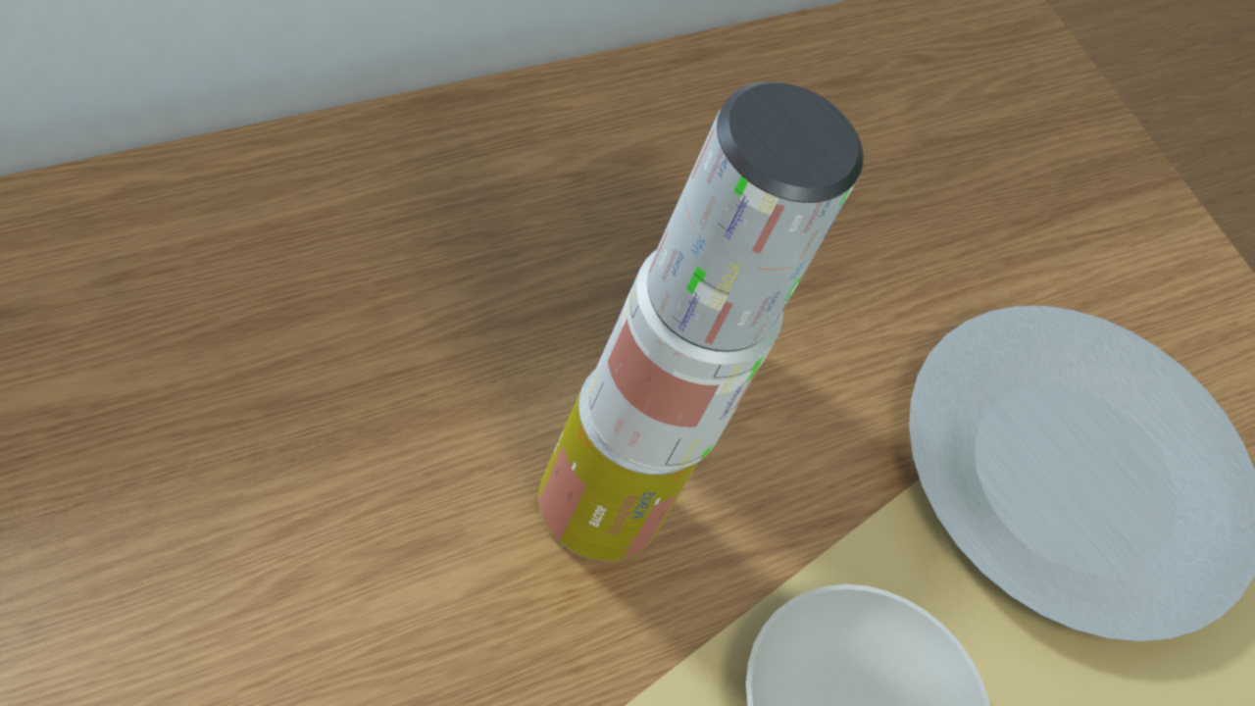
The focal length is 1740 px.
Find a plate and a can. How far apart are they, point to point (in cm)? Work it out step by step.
Plate: pixel (1085, 473), depth: about 111.3 cm
Can: pixel (753, 214), depth: about 73.4 cm
Gap across the image: about 27.6 cm
Depth gap = 111.3 - 73.4 = 37.9 cm
Straight-line distance = sqrt(gap across the image^2 + depth gap^2) = sqrt(27.6^2 + 37.9^2) = 46.9 cm
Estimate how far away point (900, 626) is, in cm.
99.7
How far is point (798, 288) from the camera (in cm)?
114.6
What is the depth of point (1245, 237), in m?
2.521
